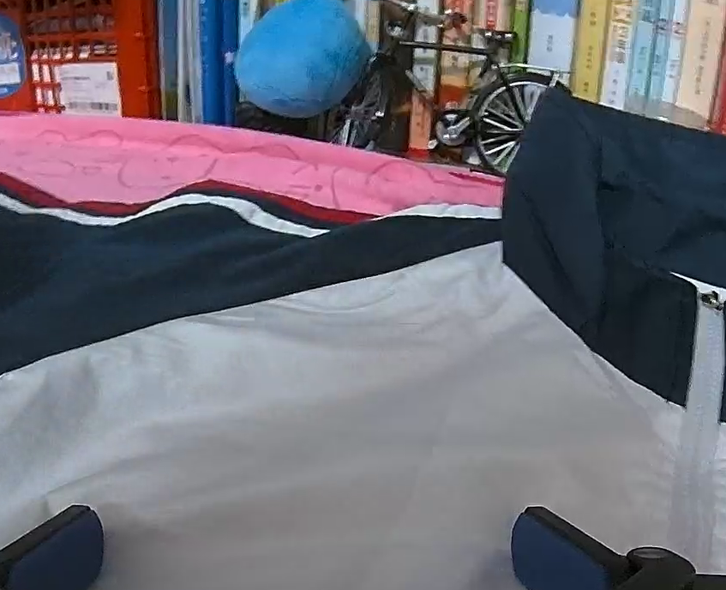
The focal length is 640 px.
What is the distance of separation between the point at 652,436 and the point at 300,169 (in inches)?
9.16

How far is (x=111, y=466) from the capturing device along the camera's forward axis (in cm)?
15.2

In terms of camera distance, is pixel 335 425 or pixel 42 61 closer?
pixel 335 425

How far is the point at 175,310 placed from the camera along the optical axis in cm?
21.2

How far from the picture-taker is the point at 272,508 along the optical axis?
14.5 cm

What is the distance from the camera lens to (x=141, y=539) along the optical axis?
0.13 meters

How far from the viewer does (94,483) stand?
14.7 centimetres

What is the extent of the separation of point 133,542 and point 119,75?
35.5 centimetres

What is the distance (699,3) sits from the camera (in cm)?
29.5

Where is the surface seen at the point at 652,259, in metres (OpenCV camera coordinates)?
(0.117, -0.017, 0.243)

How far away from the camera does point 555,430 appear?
17.3cm

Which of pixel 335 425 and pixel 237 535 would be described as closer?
pixel 237 535

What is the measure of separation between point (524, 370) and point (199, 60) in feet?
0.99

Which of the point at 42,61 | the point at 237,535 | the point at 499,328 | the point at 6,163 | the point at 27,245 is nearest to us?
the point at 237,535

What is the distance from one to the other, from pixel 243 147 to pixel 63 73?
0.18 meters

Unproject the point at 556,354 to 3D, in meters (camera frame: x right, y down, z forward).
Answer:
(0.062, 0.018, 0.201)

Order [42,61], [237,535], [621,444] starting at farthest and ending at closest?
[42,61] → [621,444] → [237,535]

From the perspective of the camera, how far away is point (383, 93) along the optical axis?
0.37 m

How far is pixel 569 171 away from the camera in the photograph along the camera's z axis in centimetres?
25.6

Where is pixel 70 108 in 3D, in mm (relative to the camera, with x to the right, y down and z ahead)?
(-211, -143, 428)

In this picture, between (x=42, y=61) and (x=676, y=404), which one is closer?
(x=676, y=404)

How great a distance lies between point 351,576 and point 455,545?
0.084 feet

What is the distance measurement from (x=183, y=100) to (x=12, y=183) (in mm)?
131
